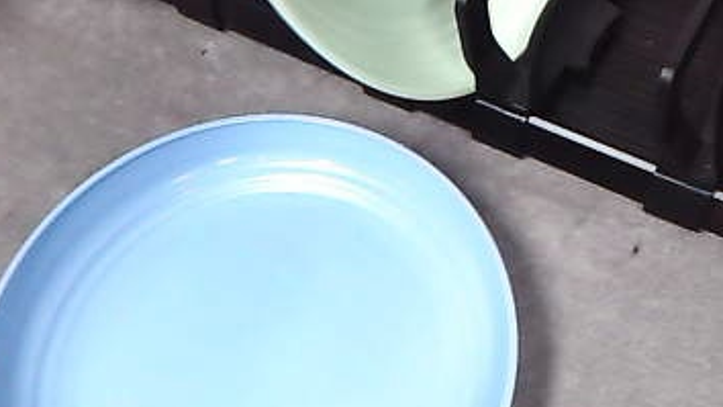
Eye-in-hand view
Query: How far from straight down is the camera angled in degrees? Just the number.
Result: 32
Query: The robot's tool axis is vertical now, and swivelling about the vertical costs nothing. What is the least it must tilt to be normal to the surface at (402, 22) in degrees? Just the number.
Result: 53
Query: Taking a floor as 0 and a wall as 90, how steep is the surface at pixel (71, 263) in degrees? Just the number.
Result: 50
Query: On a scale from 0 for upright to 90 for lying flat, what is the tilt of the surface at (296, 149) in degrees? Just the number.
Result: 40
